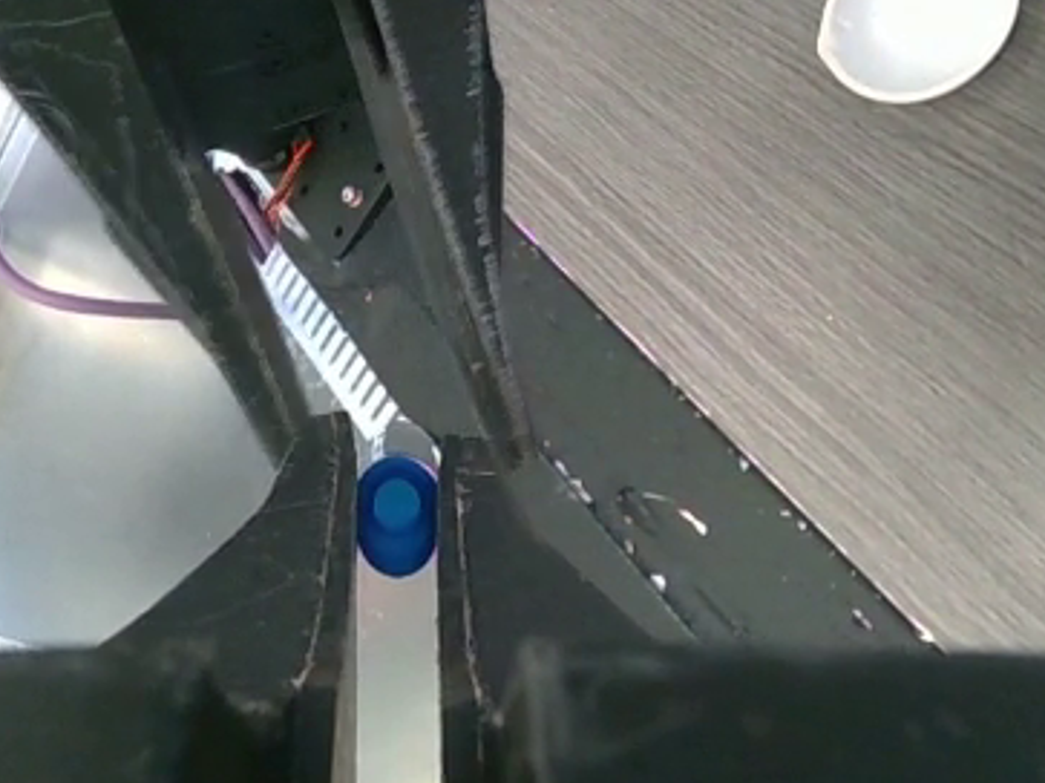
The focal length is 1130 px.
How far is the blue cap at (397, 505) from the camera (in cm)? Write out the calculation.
Real size ≈ 1.4 cm
Endpoints: (397, 456), (397, 577)
Size in the image = 577 - 456 = 121 px
Depth = focal length * real size / size in the image = 1130 * 1.4 / 121 = 13.1 cm
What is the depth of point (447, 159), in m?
0.158
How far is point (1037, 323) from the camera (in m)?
0.353
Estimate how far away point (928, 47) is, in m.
0.377
